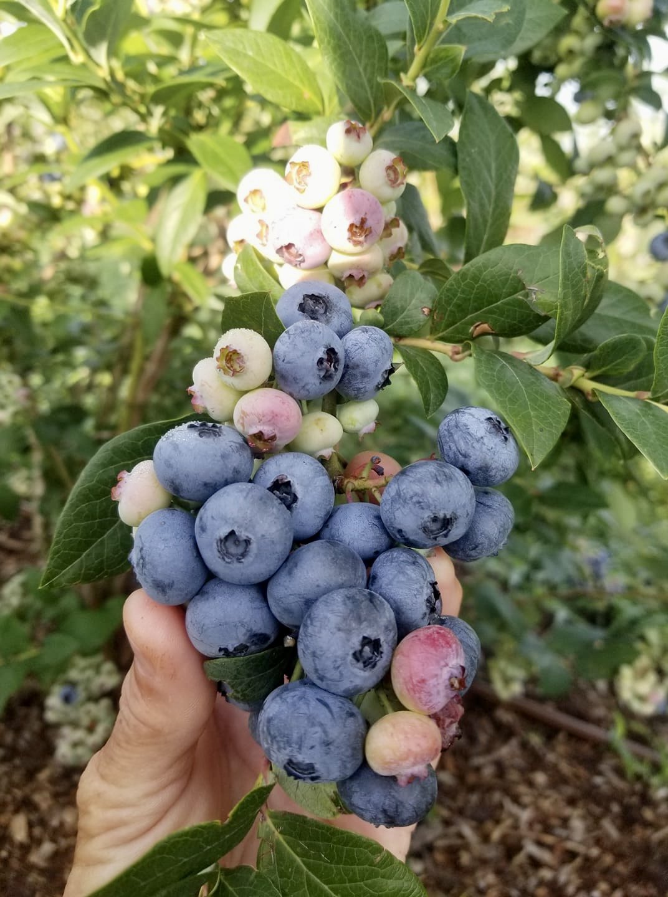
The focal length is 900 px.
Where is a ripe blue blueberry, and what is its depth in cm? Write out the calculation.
Pixel: (348, 640)
Opposite edges: (330, 691), (366, 588)
Span in pixels = √((366 − 330)² + (691 − 588)²) = 109 px
Real span ≈ 1.9 cm
Depth = focal length × real span ÷ span in pixels = 900 × 1.9 ÷ 109 = 15.7 cm
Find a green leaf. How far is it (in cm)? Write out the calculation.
Pixel: (98, 514)
Opposite edges: (64, 584), (146, 424)
Span in pixels = √((146 − 64)² + (584 − 424)²) = 180 px
Real span ≈ 3.9 cm
Depth = focal length × real span ÷ span in pixels = 900 × 3.9 ÷ 180 = 19.5 cm
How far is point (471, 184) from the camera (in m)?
0.234
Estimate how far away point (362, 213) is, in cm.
20.0
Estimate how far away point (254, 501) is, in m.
0.164
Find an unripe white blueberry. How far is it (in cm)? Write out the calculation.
Pixel: (268, 419)
Opposite edges: (234, 408), (299, 429)
Span in pixels = √((299 − 234)² + (429 − 408)²) = 68 px
Real span ≈ 1.3 cm
Depth = focal length × real span ÷ span in pixels = 900 × 1.3 ÷ 68 = 17.2 cm
